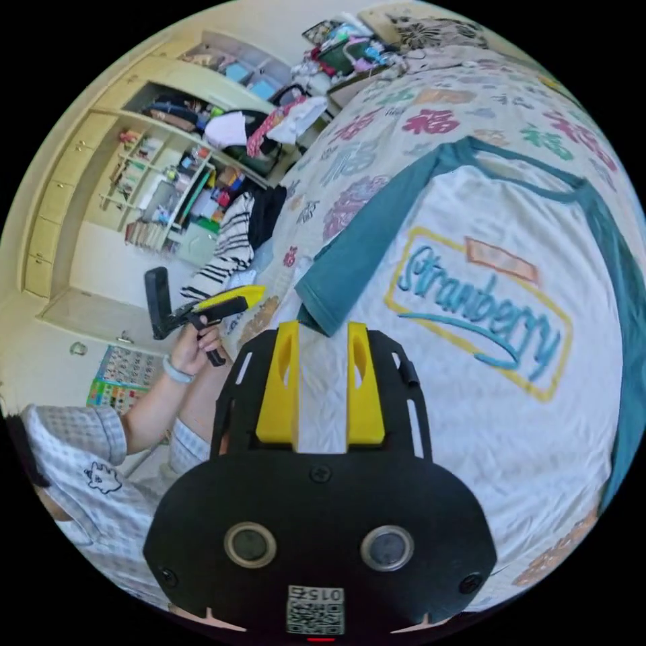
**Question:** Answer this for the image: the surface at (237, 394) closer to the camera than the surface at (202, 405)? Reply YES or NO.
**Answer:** YES

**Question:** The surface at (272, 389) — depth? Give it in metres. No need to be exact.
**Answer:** 0.08m

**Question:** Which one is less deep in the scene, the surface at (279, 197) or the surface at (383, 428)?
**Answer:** the surface at (383, 428)

